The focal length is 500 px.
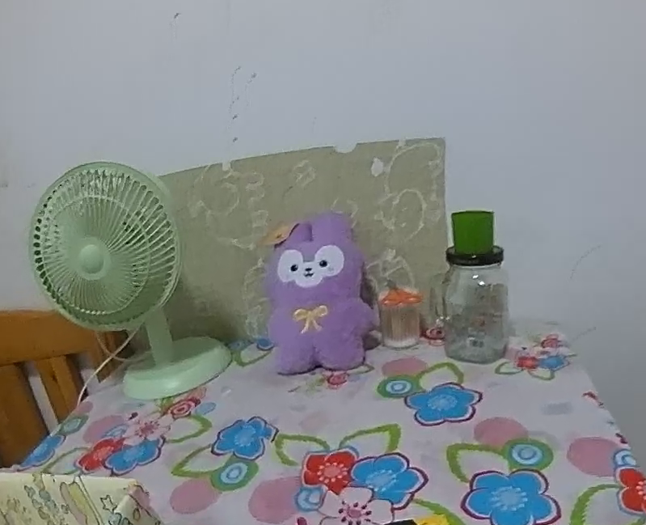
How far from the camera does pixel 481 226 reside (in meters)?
0.568

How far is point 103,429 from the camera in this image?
582 millimetres

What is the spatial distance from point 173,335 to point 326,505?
0.526 metres

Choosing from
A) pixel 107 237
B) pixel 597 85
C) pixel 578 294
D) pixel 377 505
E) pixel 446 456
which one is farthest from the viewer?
pixel 578 294

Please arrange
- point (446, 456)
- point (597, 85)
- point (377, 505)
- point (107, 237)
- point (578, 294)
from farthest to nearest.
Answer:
point (578, 294)
point (597, 85)
point (107, 237)
point (446, 456)
point (377, 505)

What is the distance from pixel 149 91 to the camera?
2.429 ft

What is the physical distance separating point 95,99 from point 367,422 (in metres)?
0.685

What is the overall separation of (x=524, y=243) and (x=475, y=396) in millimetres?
282

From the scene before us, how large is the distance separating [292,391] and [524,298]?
0.372m

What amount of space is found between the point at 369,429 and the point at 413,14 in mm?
557

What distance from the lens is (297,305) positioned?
0.644m

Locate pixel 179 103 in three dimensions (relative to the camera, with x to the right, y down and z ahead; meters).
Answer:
(-0.231, -0.256, 0.738)

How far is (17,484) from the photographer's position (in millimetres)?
321

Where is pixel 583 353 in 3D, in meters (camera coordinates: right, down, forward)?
(0.410, 0.133, 0.703)

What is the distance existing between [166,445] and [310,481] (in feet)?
0.652

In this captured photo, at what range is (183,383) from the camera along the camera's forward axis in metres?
0.658

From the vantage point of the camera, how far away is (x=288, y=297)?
0.655 meters

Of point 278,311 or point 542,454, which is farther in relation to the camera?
point 278,311

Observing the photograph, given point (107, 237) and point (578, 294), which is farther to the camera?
point (578, 294)

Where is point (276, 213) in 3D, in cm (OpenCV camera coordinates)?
(-7.2, -7.6, 75.3)

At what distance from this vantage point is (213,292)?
802 millimetres

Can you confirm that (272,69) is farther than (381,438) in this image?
Yes

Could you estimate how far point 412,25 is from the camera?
650 millimetres
